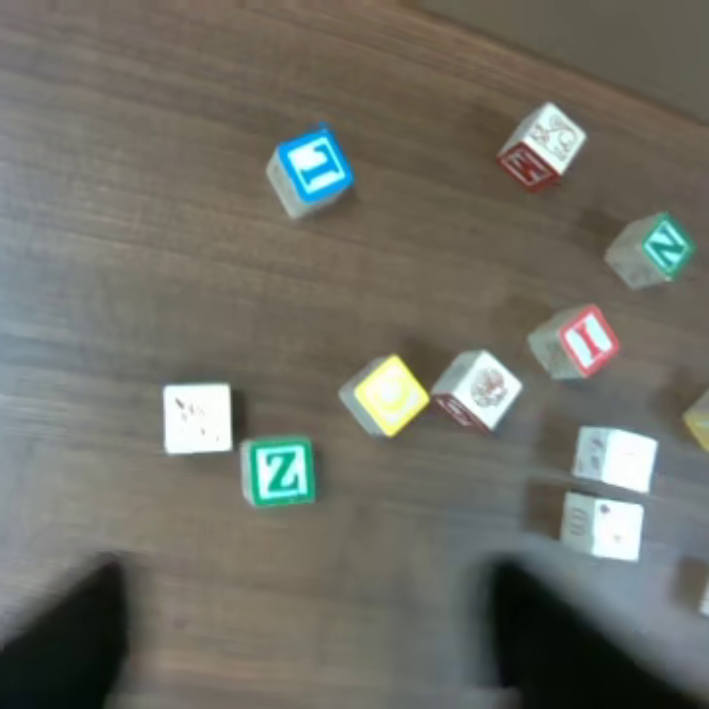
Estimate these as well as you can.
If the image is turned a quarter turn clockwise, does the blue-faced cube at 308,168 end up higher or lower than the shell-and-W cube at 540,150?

Higher.

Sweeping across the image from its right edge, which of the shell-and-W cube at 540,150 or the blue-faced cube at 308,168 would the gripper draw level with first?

The shell-and-W cube.

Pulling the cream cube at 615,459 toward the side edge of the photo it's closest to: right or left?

Right.

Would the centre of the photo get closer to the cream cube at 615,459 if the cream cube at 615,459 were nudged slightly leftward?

Yes.

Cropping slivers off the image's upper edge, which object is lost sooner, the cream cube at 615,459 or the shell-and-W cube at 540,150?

The shell-and-W cube.

